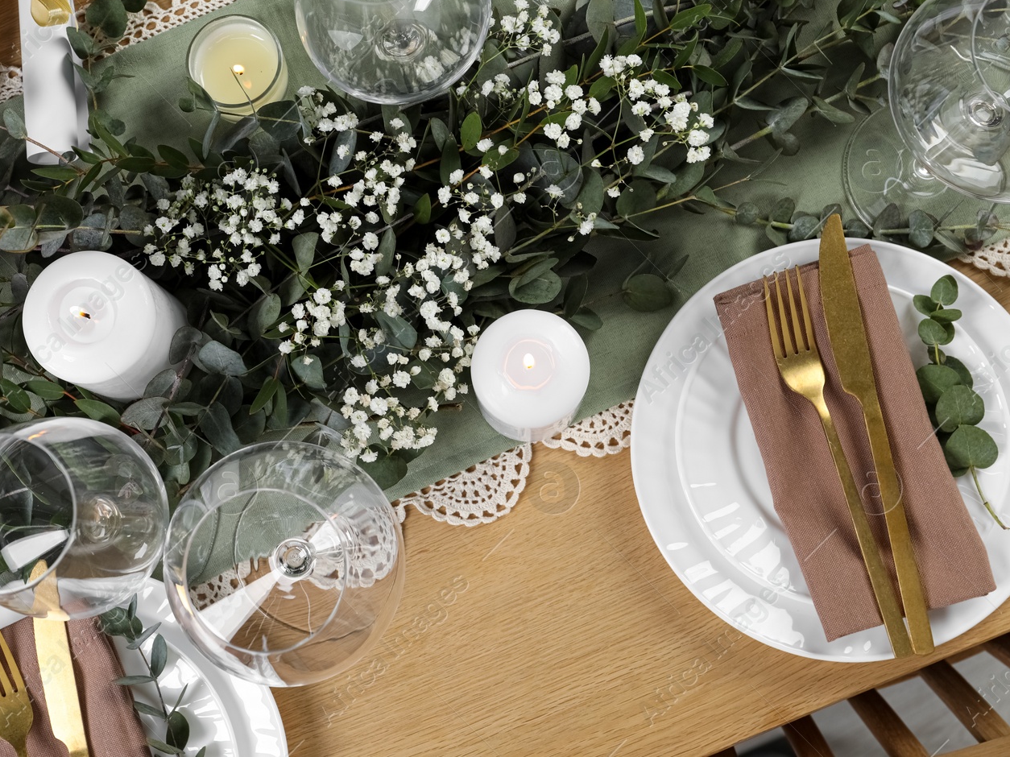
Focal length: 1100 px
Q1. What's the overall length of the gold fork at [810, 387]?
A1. 7.8 inches

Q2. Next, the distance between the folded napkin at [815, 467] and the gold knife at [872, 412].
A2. 1.5 inches

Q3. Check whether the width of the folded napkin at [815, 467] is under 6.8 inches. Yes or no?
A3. yes

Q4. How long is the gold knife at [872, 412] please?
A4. 8.5 inches

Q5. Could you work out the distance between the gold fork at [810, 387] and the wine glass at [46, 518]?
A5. 14.4 inches

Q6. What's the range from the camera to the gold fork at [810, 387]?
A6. 21.3 inches

